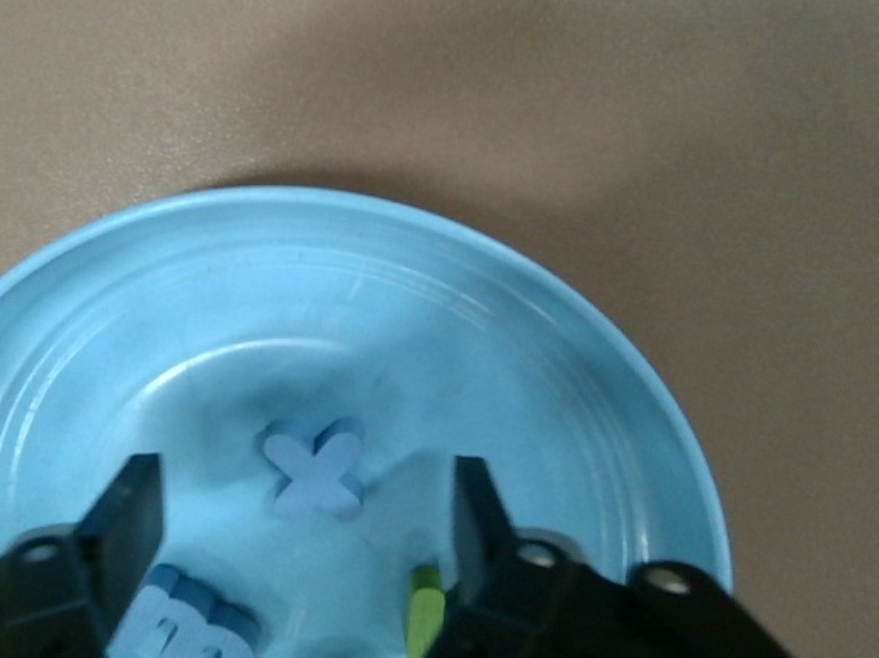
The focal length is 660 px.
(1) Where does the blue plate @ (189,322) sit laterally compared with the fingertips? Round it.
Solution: 0.03m left
